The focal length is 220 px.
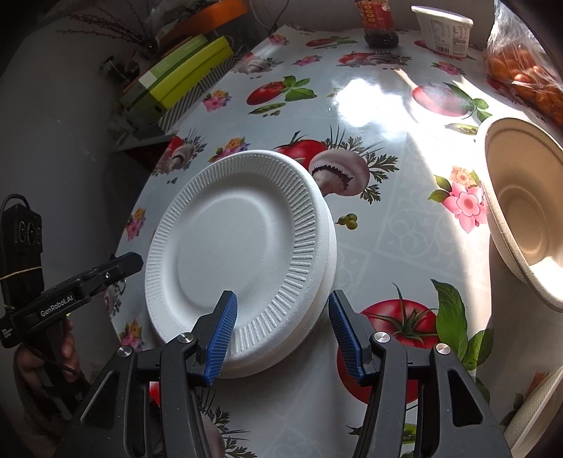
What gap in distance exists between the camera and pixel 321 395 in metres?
0.105

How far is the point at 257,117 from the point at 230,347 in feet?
0.858

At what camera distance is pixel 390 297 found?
115mm

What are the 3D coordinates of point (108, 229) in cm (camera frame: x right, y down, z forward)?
(-85.3, -4.8, 82.0)

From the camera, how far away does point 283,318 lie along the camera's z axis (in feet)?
0.364

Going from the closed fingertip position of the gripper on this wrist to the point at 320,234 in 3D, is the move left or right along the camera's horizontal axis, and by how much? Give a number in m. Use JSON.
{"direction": "right", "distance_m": 0.022}

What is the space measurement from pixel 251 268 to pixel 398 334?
104 mm

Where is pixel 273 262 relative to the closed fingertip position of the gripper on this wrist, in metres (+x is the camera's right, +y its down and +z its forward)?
(-0.006, -0.021, 0.008)

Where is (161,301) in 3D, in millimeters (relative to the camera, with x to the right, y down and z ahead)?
(-104, 54, 161)

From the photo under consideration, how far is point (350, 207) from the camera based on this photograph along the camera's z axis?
149 millimetres

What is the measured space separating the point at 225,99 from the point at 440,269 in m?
0.398

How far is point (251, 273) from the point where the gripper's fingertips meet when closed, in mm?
29

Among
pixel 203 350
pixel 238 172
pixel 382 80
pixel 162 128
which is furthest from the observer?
pixel 162 128

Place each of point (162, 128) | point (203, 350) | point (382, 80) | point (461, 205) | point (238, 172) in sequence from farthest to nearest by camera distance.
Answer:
1. point (162, 128)
2. point (382, 80)
3. point (238, 172)
4. point (461, 205)
5. point (203, 350)

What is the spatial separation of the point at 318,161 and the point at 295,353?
15.2 cm

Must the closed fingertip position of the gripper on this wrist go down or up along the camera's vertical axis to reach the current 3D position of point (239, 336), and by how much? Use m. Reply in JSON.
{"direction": "down", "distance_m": 0.021}

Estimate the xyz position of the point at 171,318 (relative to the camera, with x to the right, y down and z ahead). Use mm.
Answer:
(-89, 65, 152)

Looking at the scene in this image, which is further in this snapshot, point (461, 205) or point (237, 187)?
point (237, 187)

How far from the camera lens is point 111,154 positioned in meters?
0.733

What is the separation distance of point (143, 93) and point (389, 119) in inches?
20.71

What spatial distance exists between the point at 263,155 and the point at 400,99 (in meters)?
0.168

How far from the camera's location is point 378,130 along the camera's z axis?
167 mm

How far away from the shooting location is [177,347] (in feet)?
0.227

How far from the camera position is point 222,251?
16.3 cm

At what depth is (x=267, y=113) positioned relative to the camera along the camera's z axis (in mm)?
247

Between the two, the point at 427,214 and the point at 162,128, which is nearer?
the point at 427,214

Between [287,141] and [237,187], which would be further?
[287,141]
